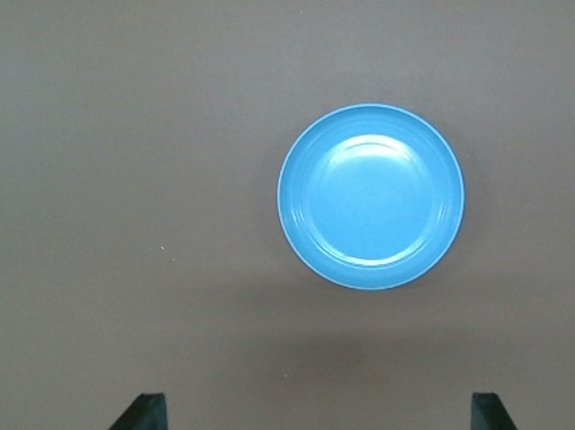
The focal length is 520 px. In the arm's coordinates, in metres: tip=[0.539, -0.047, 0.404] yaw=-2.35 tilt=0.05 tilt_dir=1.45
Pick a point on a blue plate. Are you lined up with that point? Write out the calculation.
Blue plate: at (372, 198)
Spot straight below the gripper: (358, 223)
Error right in the picture ≈ 0.016 m
Error up in the picture ≈ 0.027 m
Picture right, in the arm's axes = (cos(yaw), sin(yaw)) = (cos(-2.35), sin(-2.35)) = (-0.703, -0.711)
Picture up, in the arm's axes = (-sin(yaw), cos(yaw)) = (0.711, -0.703)
Move = error right × picture right + error up × picture up = 0.016 × (-0.703, -0.711) + 0.027 × (0.711, -0.703) = (0.008, -0.030) m
Goal = tip + move = (0.539, -0.047) + (0.008, -0.030) = (0.547, -0.077) m
Distance to move = √(0.008² + (-0.030)²) = 0.031 m
Lined up (within 0.02 m)? 0.031 ≥ 0.02, so no
